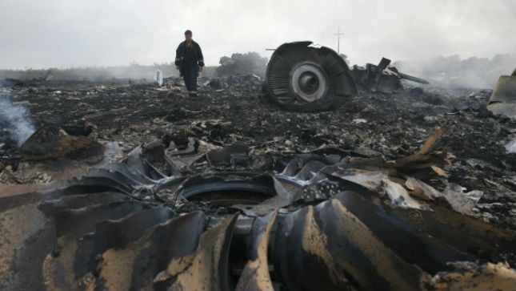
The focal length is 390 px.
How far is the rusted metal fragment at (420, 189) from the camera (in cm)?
234.0
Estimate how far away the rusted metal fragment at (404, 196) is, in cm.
225.2
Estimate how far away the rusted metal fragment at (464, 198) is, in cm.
263.1
